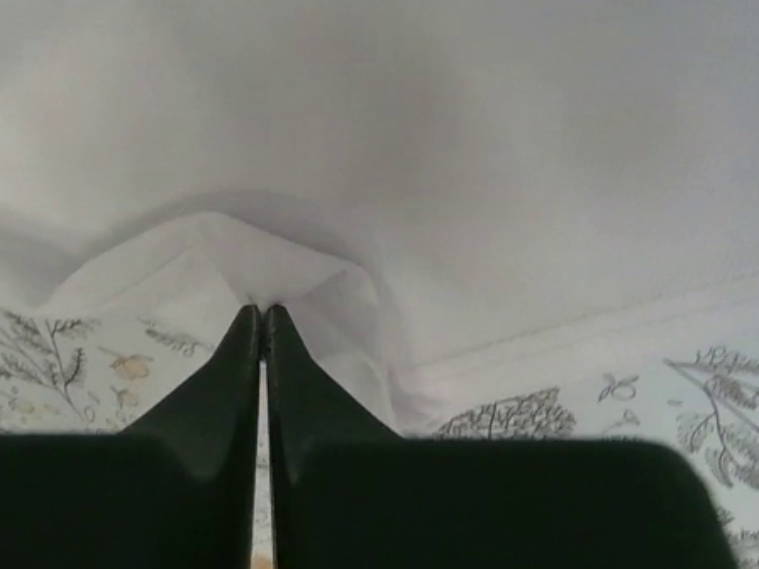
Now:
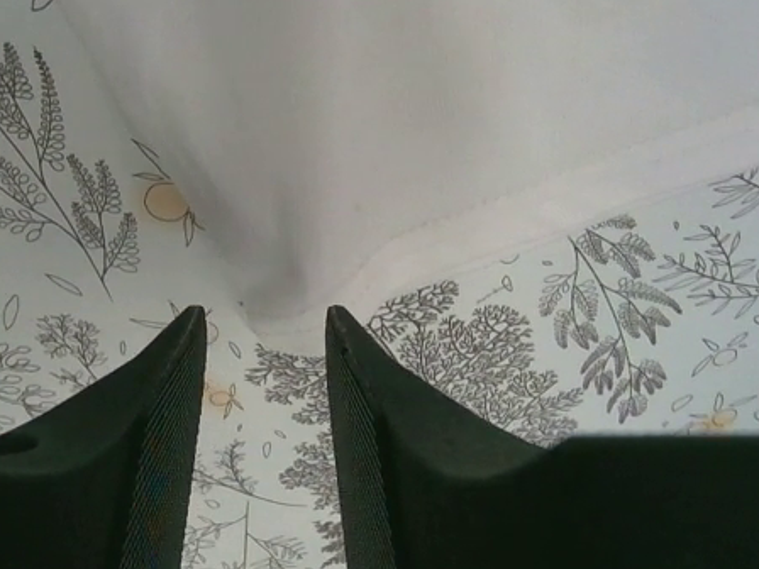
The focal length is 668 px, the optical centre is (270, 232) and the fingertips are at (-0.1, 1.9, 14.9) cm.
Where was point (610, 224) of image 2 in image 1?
[748, 370]
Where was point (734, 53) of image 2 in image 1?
out of view
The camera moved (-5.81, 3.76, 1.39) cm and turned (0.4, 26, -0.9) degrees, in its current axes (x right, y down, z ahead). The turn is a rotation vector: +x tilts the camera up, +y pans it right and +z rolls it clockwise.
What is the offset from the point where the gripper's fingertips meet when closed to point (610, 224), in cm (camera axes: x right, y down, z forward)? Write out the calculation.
Same point in image 1: (748, 370)
Lens distortion: small
Corrected for the turn = (748, 370) rotated by (-0.4, -26, 0.9) degrees = (381, 354)
Shift in x = 381 - 610 = -229 px
Pixels from centre = 381 - 270 = 111 px
Depth = (focal length * move right - pixels from centre * move ahead) / shift = (668 * (-5.81) - 111 * 1.39) / (-229) = (-3881.08 - 154.29) / (-229) = -4035.37 / (-229) = 17.6 cm
Right of the camera = (x - centre x) * depth / focal length = (610 - 270) * 17.6 / 668 = 9.0 cm
Down from the camera = (y - centre y) * depth / focal length = (224 - 232) * 17.6 / 668 = -0.2 cm
From the fingertips = (right, down, depth) - fingertips = (9.0, -0.2, 17.6) - (-0.1, 1.9, 14.9) = (9.1, -2.1, 2.7) cm
Would the fingertips close on that exact spot? no
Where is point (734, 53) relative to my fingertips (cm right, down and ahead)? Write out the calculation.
Same point in image 1: out of view, so can't triangulate
Depth by eye: about 14.7 cm
Right of the camera: about 10.4 cm
Down from the camera: about -4.0 cm
From the fingertips = (right, down, depth) - fingertips = (10.4, -4.0, 14.7) - (-0.1, 1.9, 14.9) = (10.5, -5.9, -0.2) cm
Would the fingertips close on that exact spot? no
